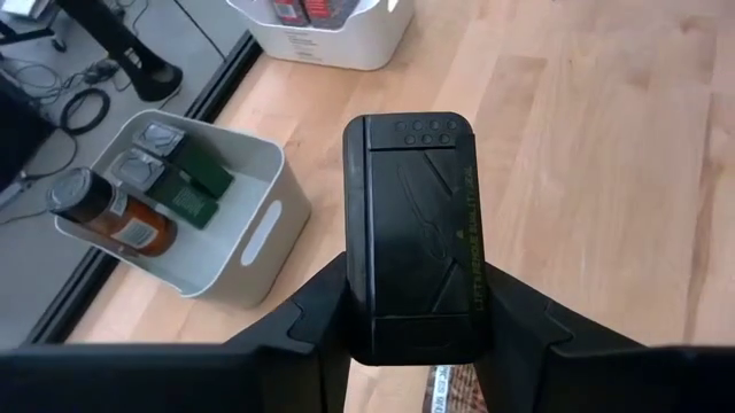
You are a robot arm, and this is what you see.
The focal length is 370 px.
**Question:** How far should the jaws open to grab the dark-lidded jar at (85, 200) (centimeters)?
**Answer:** 4.1 centimeters

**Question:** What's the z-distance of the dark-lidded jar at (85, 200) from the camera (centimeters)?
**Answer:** 29.4 centimeters

